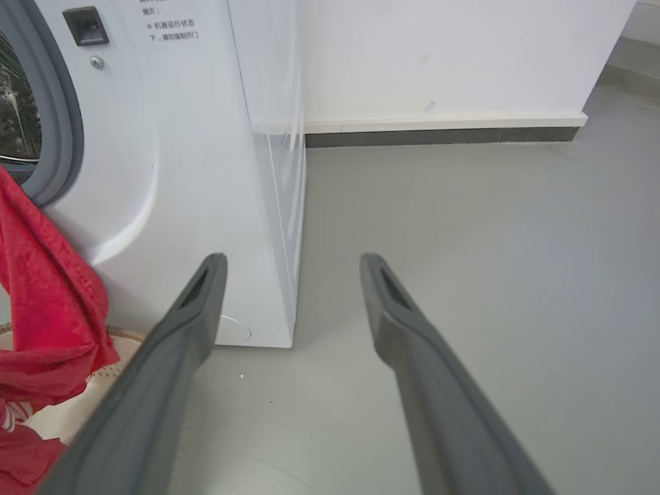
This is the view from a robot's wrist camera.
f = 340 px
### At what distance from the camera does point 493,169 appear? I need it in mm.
Around 865 mm.

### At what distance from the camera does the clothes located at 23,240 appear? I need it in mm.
Around 315 mm.

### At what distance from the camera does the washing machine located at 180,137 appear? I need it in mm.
Around 242 mm.

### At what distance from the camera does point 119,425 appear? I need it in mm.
Around 56 mm.

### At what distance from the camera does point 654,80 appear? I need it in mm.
Around 1065 mm.

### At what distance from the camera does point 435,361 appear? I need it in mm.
Around 80 mm.

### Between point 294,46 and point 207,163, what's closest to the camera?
Point 207,163.

